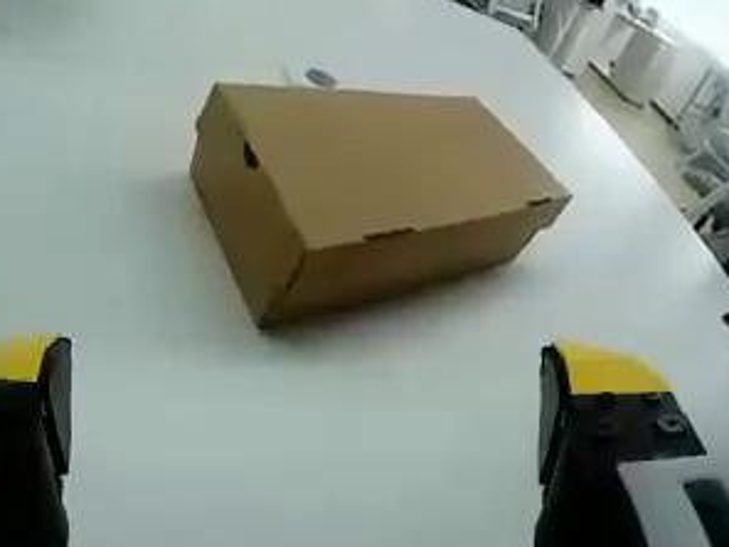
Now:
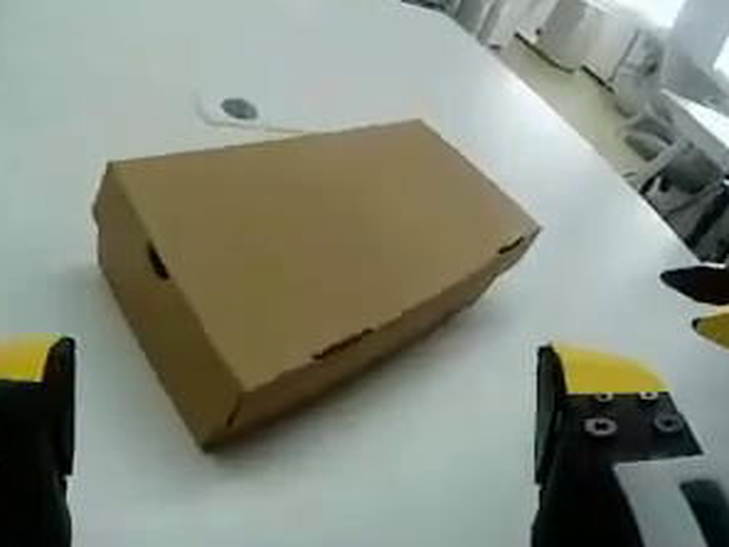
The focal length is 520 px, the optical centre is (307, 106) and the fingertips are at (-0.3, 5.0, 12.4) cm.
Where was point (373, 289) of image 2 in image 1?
[419, 204]
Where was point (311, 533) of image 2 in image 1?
[341, 414]
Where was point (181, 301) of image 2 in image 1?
[266, 185]
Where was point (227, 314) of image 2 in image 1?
[302, 196]
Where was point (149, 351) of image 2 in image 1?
[223, 242]
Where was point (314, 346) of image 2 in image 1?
[368, 231]
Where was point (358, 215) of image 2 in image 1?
[413, 152]
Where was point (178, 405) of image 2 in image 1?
[242, 290]
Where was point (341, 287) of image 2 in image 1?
[394, 197]
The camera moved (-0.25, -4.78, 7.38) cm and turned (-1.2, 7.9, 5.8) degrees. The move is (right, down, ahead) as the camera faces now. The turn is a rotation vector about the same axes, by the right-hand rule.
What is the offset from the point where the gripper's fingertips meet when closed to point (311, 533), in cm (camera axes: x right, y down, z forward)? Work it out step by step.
Match in image 1: (341, 414)
Lens distortion: too large to triangulate
Depth ≈ 21.3 cm
Right of the camera ≈ 0.2 cm
Down from the camera ≈ 23.3 cm
Offset = (right, down, depth) − fingertips = (0.2, 23.3, 21.3) − (-0.3, 5.0, 12.4) = (0.5, 18.3, 8.9) cm
Would closing now pinch that exact spot? no
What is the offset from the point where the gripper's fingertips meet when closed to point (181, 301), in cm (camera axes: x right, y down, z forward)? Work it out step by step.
Match in image 1: (266, 185)
Lens distortion: too large to triangulate
Depth ≈ 22.9 cm
Right of the camera ≈ -6.0 cm
Down from the camera ≈ 9.3 cm
Offset = (right, down, depth) − fingertips = (-6.0, 9.3, 22.9) − (-0.3, 5.0, 12.4) = (-5.7, 4.3, 10.5) cm
Would closing now pinch that exact spot? no
